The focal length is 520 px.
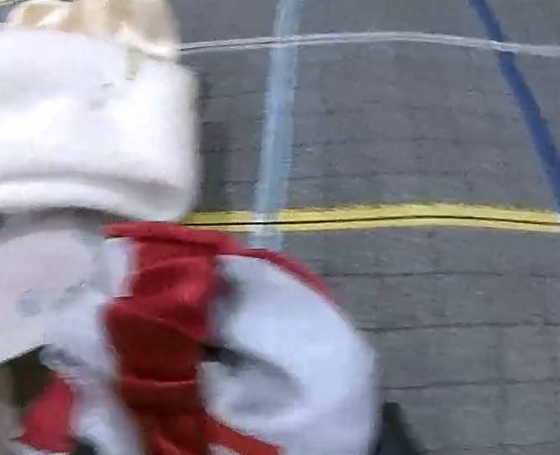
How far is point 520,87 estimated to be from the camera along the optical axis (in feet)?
0.653

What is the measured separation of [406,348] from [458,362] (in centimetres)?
1.5

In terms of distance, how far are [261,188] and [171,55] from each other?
0.068 m

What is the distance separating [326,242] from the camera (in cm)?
15.7

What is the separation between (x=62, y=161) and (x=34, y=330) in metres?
0.049

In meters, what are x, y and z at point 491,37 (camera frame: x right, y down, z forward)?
(0.102, -0.093, 0.224)

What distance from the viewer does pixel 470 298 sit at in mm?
138

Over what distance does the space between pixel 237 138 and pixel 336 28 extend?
0.286 feet

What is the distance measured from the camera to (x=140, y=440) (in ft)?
0.287

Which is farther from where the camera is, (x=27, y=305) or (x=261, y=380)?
(x=27, y=305)

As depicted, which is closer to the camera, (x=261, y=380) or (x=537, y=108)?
(x=261, y=380)

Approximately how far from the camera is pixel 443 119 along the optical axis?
188 mm

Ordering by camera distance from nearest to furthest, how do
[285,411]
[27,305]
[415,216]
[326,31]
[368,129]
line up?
[285,411] < [27,305] < [415,216] < [368,129] < [326,31]

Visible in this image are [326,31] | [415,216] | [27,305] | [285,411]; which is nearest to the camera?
[285,411]

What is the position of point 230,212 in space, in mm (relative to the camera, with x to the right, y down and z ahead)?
(-16, -5, 170)

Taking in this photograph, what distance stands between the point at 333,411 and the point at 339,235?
0.072m

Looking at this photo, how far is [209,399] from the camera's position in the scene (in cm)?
9.3

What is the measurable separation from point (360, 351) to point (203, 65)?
17.0 centimetres

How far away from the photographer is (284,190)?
6.81 inches

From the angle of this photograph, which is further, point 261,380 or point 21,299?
point 21,299

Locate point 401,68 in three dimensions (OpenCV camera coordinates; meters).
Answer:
(0.052, -0.069, 0.211)

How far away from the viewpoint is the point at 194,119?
163 mm

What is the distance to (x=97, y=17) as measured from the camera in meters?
0.170
